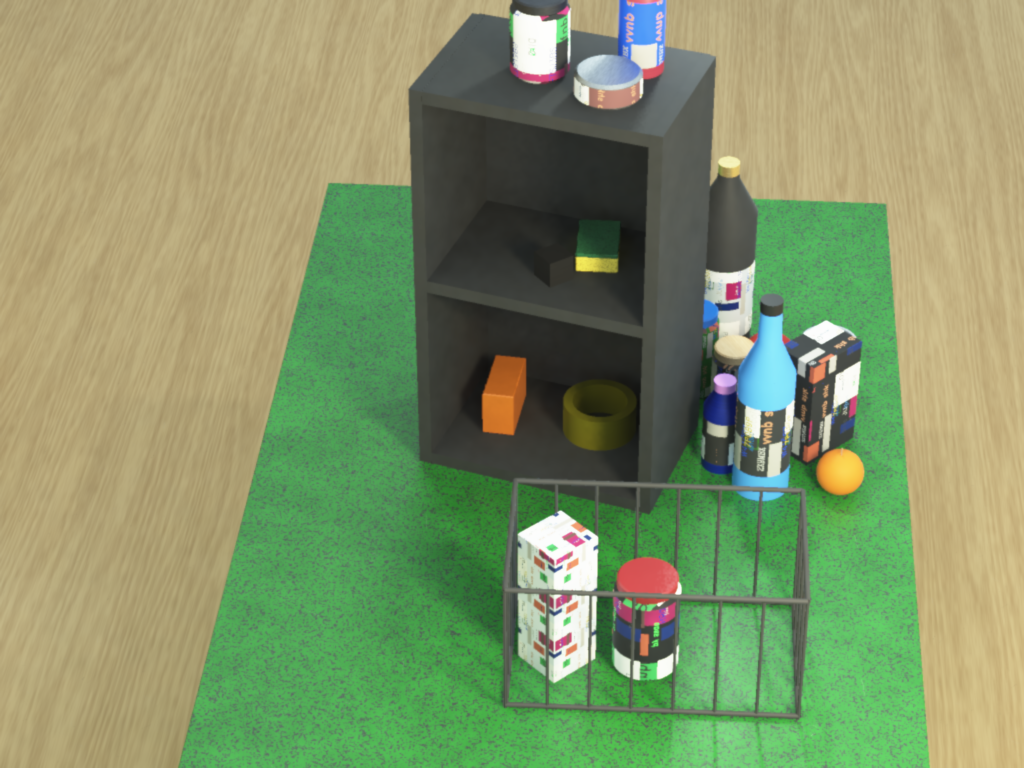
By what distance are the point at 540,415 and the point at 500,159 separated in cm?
37.1

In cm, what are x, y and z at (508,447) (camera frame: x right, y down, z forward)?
(-0.5, 8.7, 354.2)

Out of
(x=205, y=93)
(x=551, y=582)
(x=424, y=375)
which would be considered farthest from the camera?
(x=205, y=93)

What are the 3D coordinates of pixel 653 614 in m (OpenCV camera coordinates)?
(0.171, 0.279, 3.114)

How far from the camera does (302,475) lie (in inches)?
138.65

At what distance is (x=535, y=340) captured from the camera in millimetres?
3635

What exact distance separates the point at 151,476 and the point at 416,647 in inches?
55.12

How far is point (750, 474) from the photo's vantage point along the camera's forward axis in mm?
3452

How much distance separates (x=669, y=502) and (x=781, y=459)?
162mm

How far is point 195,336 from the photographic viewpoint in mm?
4877

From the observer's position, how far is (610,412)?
3.603 meters

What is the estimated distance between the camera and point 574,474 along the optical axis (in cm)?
349.2

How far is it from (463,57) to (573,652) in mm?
764

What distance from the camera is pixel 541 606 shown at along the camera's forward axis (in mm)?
3132

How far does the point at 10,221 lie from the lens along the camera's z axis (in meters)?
5.209

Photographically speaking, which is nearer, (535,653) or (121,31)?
(535,653)

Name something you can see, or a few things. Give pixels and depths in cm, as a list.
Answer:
- bottle (719,426): 347.3 cm
- box (556,567): 307.5 cm

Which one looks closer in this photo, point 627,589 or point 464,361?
point 627,589
